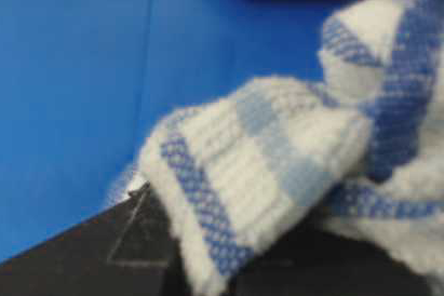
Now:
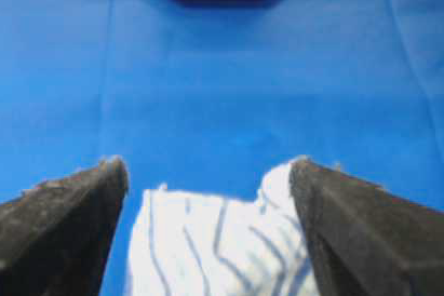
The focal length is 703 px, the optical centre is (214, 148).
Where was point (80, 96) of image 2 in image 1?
[107, 155]
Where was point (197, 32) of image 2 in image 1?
[270, 47]
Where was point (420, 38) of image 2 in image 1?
out of view
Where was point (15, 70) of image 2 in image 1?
[18, 108]
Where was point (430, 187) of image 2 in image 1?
out of view
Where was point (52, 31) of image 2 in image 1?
[70, 44]
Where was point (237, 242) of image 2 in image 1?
out of view
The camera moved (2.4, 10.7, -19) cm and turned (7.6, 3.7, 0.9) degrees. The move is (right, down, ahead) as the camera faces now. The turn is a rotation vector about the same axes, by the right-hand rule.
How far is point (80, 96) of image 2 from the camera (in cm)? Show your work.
Match in image 1: (107, 155)
Lens distortion: small
Corrected for the turn = (107, 155) rotated by (-7.6, -3.7, -0.9) degrees = (59, 252)
Shift in y = 252 - 96 = 156 px
Pixels from centre = 252 - 148 = 104 px
Depth = (focal length × move down - pixels from centre × move ahead) / shift = (703 × 10.7 - 104 × (-19)) / 156 = (7522.1 - (-1976)) / 156 = 9498.1 / 156 = 60.9 cm
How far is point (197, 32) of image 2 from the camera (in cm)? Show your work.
Match in image 1: (270, 47)
Lens distortion: small
Corrected for the turn = (270, 47) rotated by (-7.6, -3.7, -0.9) degrees = (223, 141)
Shift in y = 141 - 32 = 109 px
Pixels from centre = 141 - 148 = -7 px
Depth = (focal length × move down - pixels from centre × move ahead) / shift = (703 × 10.7 - (-7) × (-19)) / 109 = (7522.1 - 133) / 109 = 7389.1 / 109 = 67.8 cm
